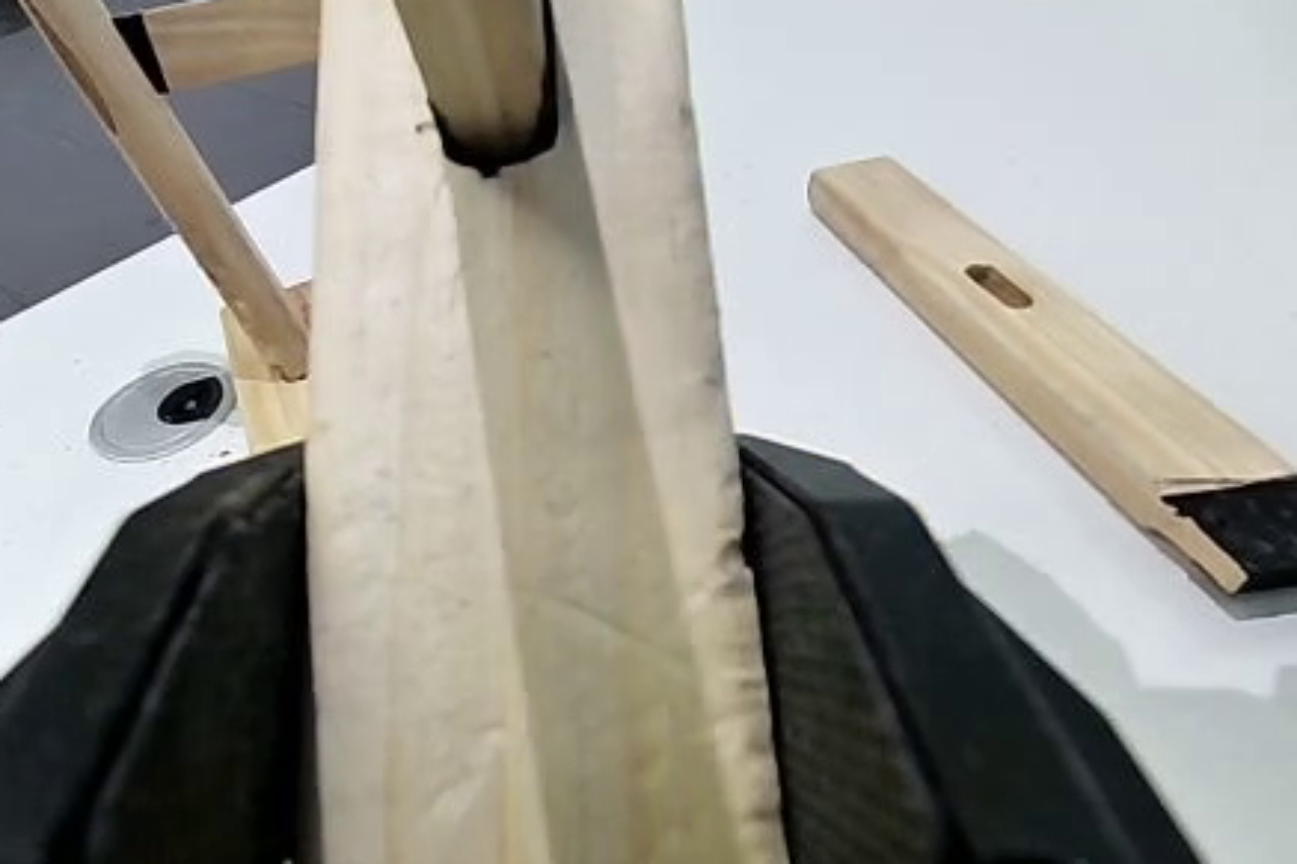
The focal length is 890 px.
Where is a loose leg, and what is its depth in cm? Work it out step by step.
Position in the image: (1069, 363)
Edges: (1039, 432), (1122, 335)
Apparent size = √((1122 − 1039)² + (432 − 335)²) = 128 px
Actual size ≈ 4.4 cm
Depth = focal length × actual size ÷ apparent size = 890 × 4.4 ÷ 128 = 30.6 cm
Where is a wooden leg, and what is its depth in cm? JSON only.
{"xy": [535, 589], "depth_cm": 7.7}
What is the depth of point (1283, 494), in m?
0.243
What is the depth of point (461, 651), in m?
0.076
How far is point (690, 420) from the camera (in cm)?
8.2
